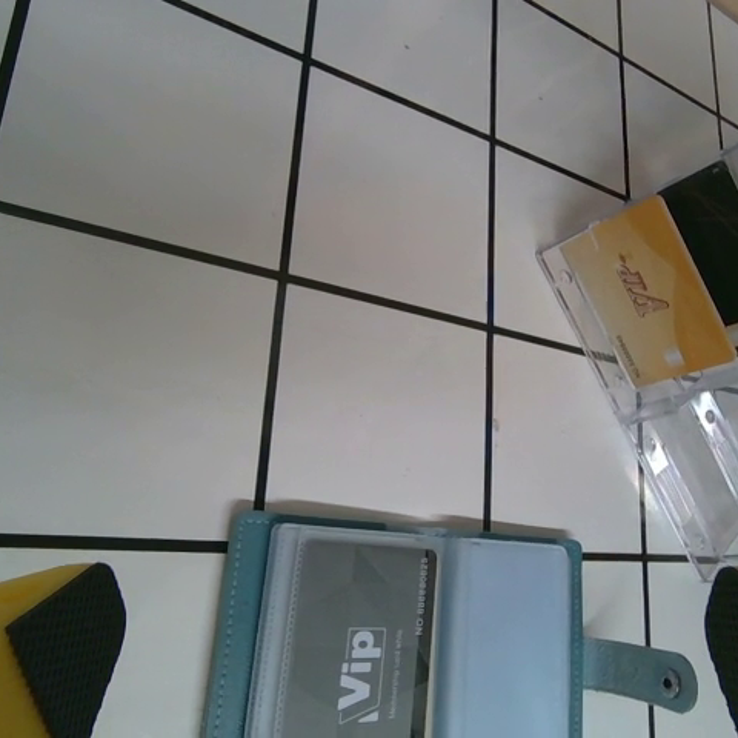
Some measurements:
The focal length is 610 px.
1. Of the two objects the gold card at (x=652, y=292) and the pocketed grey card at (x=352, y=646), which is at the smaller distance from the gripper's fingertips?
The pocketed grey card.
2. Where the gold card at (x=652, y=292) is the reference, is the card holder at (x=501, y=646) right or left of it in the photo?
Left.
3. Which direction on screen, down or up, brings the gold card at (x=652, y=292) to the card holder at (x=501, y=646)?
Down.
4. Does a forward translation of 42 mm leave the gripper's fingertips short of the point level with the card holder at (x=501, y=646)? Reply YES or NO.
YES.
